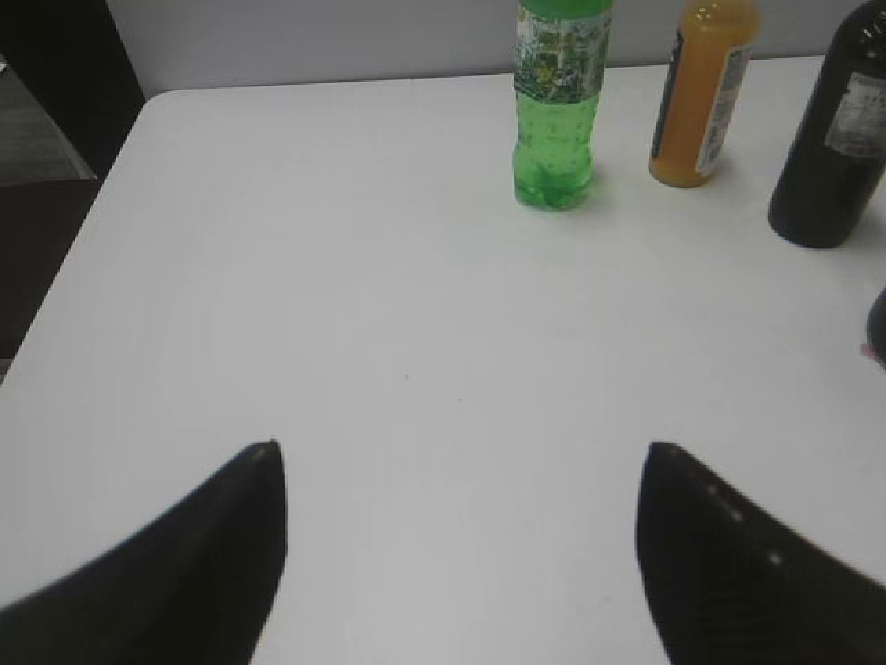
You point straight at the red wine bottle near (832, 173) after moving 24.0 centimetres to the right and 0.3 centimetres up.
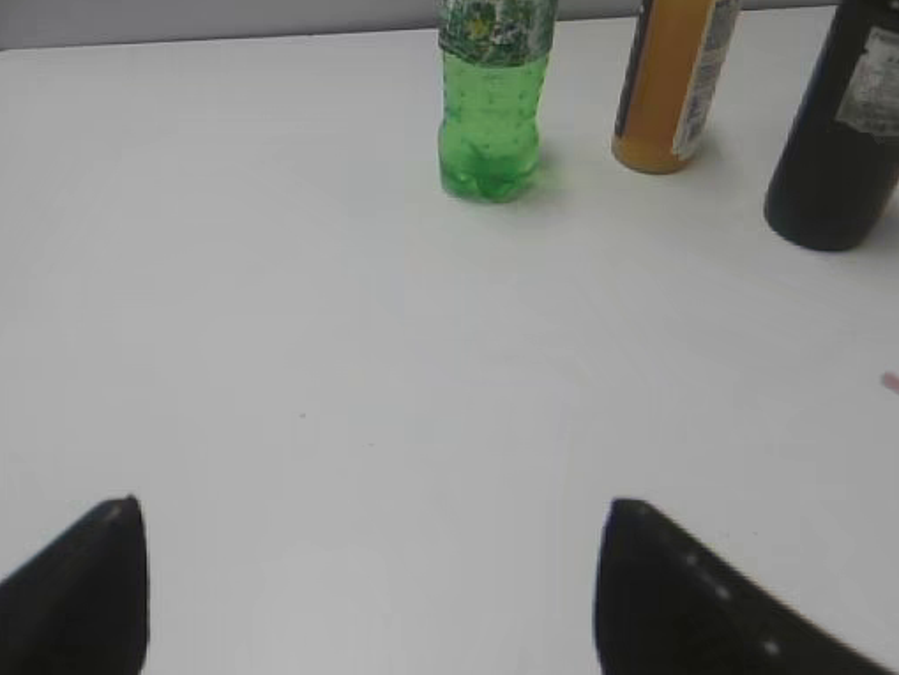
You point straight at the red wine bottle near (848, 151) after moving 24.1 centimetres to the right and 0.6 centimetres up.
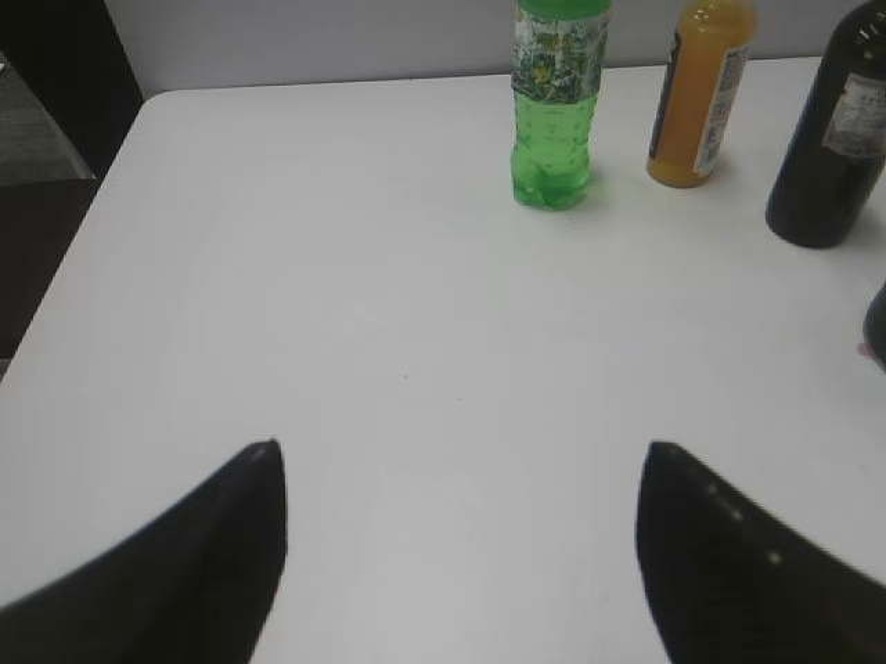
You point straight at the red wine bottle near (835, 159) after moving 23.8 centimetres to the right and 1.2 centimetres up.
